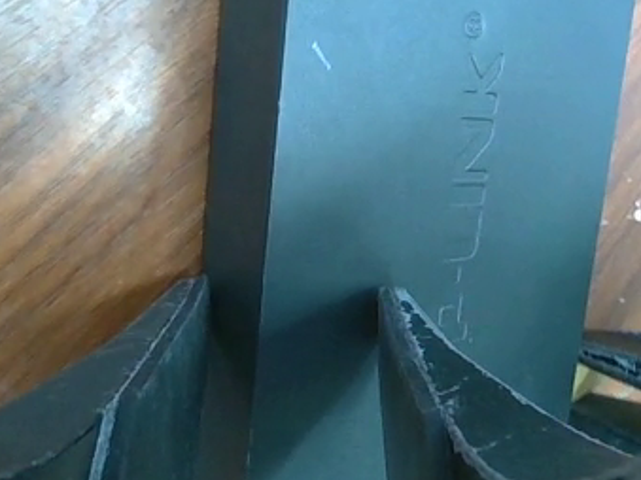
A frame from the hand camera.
The front-to-back separation from the surface at 123,371 back to the surface at 178,114 is 4.4 cm.
The depth of the surface at 492,29 is 14.8 cm.
Of the surface at 87,157 and the surface at 507,267, the more distant from the viewpoint is the surface at 507,267.
From where the picture was taken, the surface at 596,125 is about 17.5 cm away.
The depth of the surface at 33,138 is 13.0 cm.
